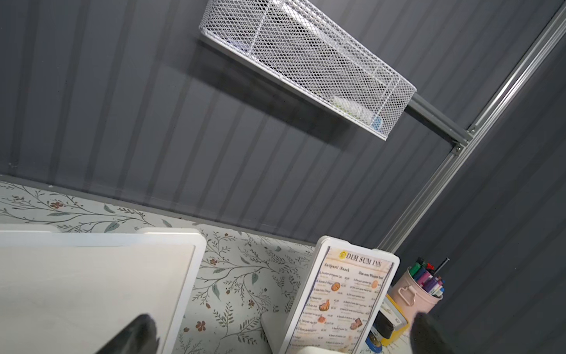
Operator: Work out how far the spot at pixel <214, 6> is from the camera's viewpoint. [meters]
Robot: 0.347 meters
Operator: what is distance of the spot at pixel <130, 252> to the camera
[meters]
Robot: 0.198 meters
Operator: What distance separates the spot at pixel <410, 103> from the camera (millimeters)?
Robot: 643 millimeters
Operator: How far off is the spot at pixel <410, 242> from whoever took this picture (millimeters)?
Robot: 869 millimeters
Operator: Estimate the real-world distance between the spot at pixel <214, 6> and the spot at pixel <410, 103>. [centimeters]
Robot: 50.2 centimeters
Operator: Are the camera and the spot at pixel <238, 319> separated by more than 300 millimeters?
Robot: Yes
